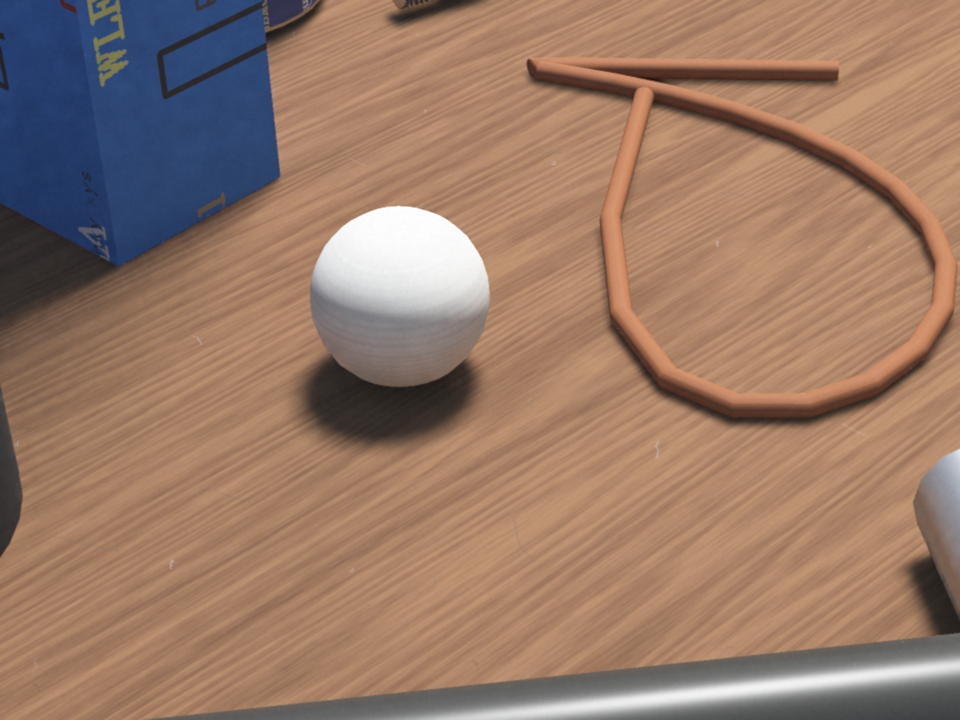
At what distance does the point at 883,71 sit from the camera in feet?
1.886

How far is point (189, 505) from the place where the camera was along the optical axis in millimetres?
432

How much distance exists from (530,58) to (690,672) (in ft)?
0.873

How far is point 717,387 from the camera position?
45.0cm

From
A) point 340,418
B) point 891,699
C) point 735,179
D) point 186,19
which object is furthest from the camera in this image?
point 735,179

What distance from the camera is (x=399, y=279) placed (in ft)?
1.433

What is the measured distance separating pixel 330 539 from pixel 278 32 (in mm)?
231

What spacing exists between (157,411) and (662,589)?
0.409 feet

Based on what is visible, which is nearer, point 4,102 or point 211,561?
point 211,561

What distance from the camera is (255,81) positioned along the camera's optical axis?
518mm

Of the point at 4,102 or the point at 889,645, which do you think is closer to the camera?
the point at 889,645

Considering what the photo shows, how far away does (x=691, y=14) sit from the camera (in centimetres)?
60.7

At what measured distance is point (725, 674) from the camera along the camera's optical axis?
350 mm

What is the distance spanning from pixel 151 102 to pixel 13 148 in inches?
1.74

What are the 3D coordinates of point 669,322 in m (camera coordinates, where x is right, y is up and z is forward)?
(0.044, 0.009, 0.480)

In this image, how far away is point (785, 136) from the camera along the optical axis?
1.780 feet

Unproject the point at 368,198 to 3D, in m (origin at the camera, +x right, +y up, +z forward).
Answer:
(-0.029, 0.041, 0.529)

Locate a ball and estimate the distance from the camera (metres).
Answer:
(399, 296), 0.436 metres
